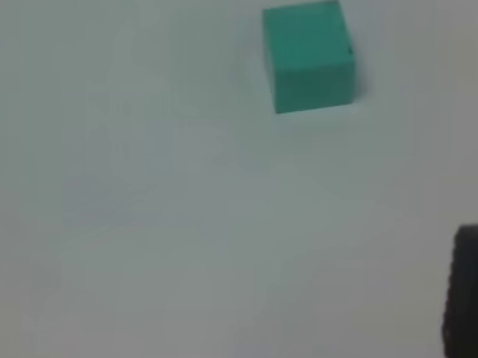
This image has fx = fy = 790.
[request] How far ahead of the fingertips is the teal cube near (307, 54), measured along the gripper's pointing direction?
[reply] 26.7 cm
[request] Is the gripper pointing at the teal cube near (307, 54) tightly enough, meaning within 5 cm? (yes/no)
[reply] no
